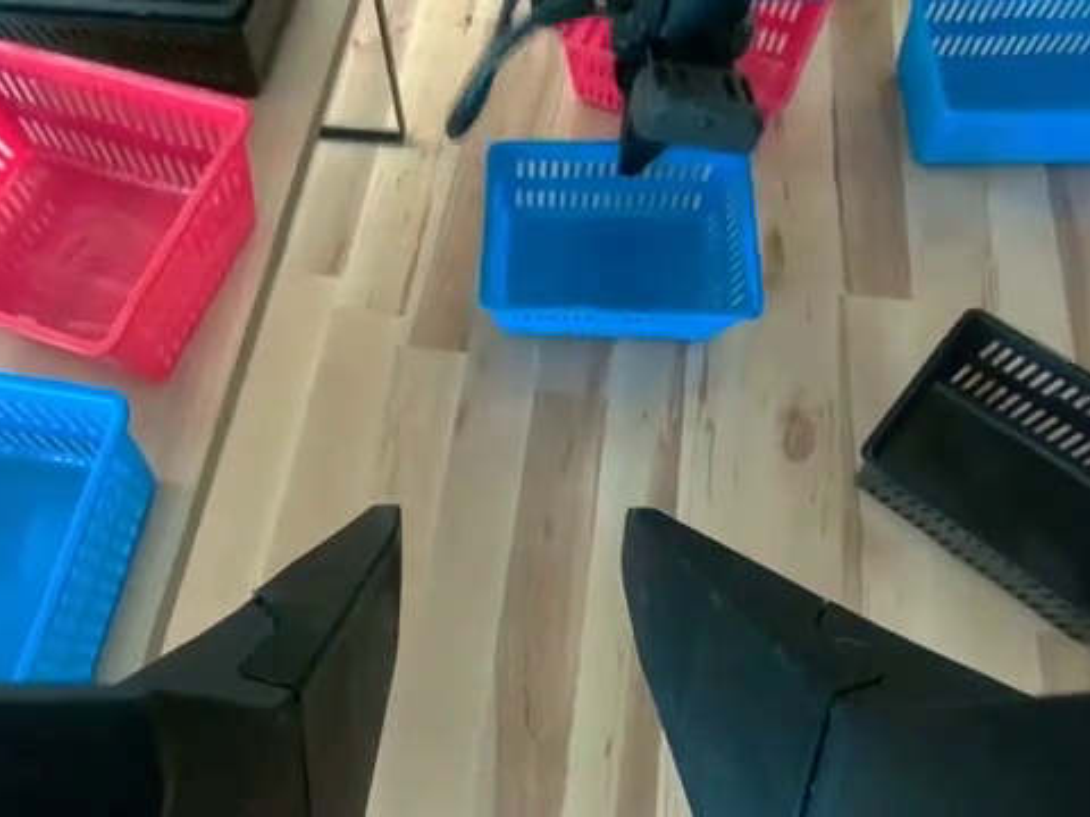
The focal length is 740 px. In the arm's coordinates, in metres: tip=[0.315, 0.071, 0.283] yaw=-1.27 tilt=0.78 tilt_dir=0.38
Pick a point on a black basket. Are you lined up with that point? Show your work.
Black basket: at (1023, 461)
Going straight down, the gripper lands at: (531, 691)
Offset right in the picture ≈ 0.279 m
Offset up in the picture ≈ 0.116 m
Picture right, in the arm's axes = (cos(yaw), sin(yaw)) = (cos(-1.27), sin(-1.27)) = (0.296, -0.955)
Picture up, in the arm's axes = (-sin(yaw), cos(yaw)) = (0.955, 0.296)
Move = offset right × picture right + offset up × picture up = 0.279 × (0.296, -0.955) + 0.116 × (0.955, 0.296) = (0.193, -0.232) m
New position = tip + move = (0.315, 0.071) + (0.193, -0.232) = (0.508, -0.161) m
Length of the move = √(0.193² + (-0.232)²) = 0.302 m
Lined up (within 0.02 m)? 0.302 ≥ 0.02, so no
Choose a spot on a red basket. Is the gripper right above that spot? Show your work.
Red basket: at (32, 194)
Going straight down, the gripper lands at: (531, 691)
Offset right in the picture ≈ -0.223 m
Offset up in the picture ≈ 0.207 m
Picture right, in the arm's axes = (cos(yaw), sin(yaw)) = (cos(-1.27), sin(-1.27)) = (0.296, -0.955)
Picture up, in the arm's axes = (-sin(yaw), cos(yaw)) = (0.955, 0.296)
Move = offset right × picture right + offset up × picture up = -0.223 × (0.296, -0.955) + 0.207 × (0.955, 0.296) = (0.132, 0.274) m
New position = tip + move = (0.315, 0.071) + (0.132, 0.274) = (0.447, 0.345) m
Length of the move = √(0.132² + 0.274²) = 0.304 m
Lined up (within 0.02 m)? 0.304 ≥ 0.02, so no
